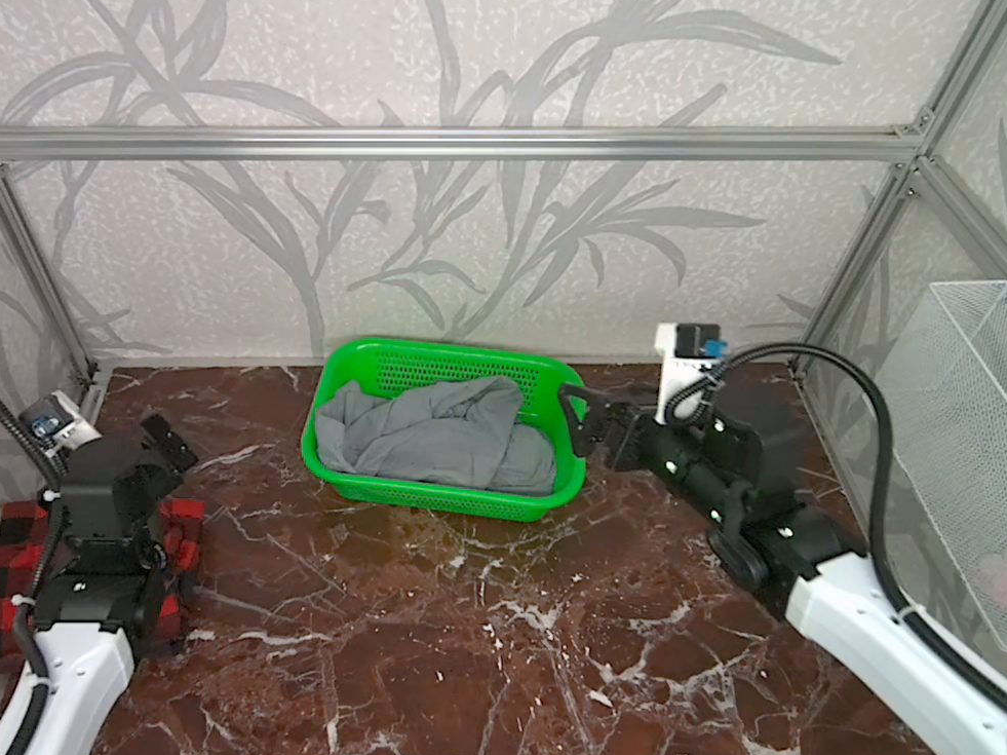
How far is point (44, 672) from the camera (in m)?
0.51
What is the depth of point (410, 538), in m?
1.04
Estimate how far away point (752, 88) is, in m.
0.94
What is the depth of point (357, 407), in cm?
112.4
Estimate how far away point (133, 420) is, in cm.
117.8
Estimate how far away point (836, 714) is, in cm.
88.9
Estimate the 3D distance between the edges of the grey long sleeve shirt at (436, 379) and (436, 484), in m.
0.15
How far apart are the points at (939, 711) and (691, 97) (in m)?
0.77
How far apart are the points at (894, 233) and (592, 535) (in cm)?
59.8
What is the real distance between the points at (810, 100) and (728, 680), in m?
0.73
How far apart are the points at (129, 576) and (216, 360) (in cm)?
74.0
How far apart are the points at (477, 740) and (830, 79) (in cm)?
91.0
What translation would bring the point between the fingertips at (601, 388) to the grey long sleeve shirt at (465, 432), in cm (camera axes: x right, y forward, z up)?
-11.8, 31.2, -4.7
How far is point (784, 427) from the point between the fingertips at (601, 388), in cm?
23.2
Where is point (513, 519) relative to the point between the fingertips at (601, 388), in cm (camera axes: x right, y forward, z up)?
-5.5, 25.8, -16.5
